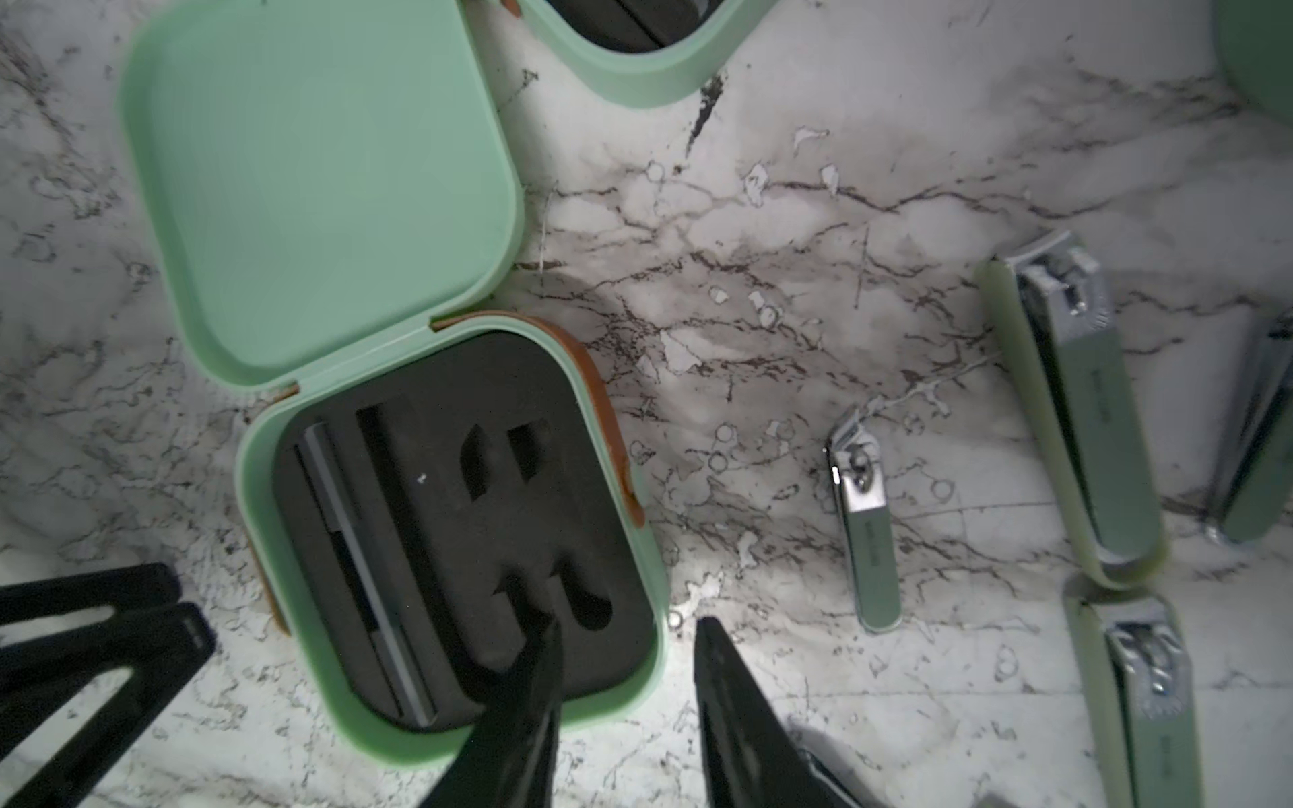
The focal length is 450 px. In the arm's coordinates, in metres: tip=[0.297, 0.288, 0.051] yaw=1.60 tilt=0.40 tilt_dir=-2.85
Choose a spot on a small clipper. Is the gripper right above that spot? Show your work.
Small clipper: pixel (850, 447)
Spot straight below the gripper: (646, 582)
Error right in the picture ≈ 0.052 m
Error up in the picture ≈ 0.036 m
Picture right, in the arm's axes = (cos(yaw), sin(yaw)) = (cos(1.60), sin(1.60)) = (-0.029, 1.000)
Picture up, in the arm's axes = (-sin(yaw), cos(yaw)) = (-1.000, -0.029)
Move = error right * picture right + error up * picture up = 0.052 * (-0.029, 1.000) + 0.036 * (-1.000, -0.029) = (-0.038, 0.051) m
Goal = tip + move = (0.297, 0.288) + (-0.038, 0.051) = (0.259, 0.339) m
Distance to move = sqrt((-0.038)^2 + 0.051^2) = 0.064 m
Lined up (within 0.02 m)? 0.064 >= 0.02, so no
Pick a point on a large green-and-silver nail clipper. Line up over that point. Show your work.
Large green-and-silver nail clipper: pixel (1044, 287)
Spot straight below the gripper: (646, 582)
Error right in the picture ≈ 0.093 m
Error up in the picture ≈ 0.072 m
Picture right, in the arm's axes = (cos(yaw), sin(yaw)) = (cos(1.60), sin(1.60)) = (-0.029, 1.000)
Picture up, in the arm's axes = (-sin(yaw), cos(yaw)) = (-1.000, -0.029)
Move = error right * picture right + error up * picture up = 0.093 * (-0.029, 1.000) + 0.072 * (-1.000, -0.029) = (-0.075, 0.091) m
Goal = tip + move = (0.297, 0.288) + (-0.075, 0.091) = (0.222, 0.379) m
Distance to move = sqrt((-0.075)^2 + 0.091^2) = 0.118 m
Already lined up (within 0.02 m)? 0.118 >= 0.02, so no
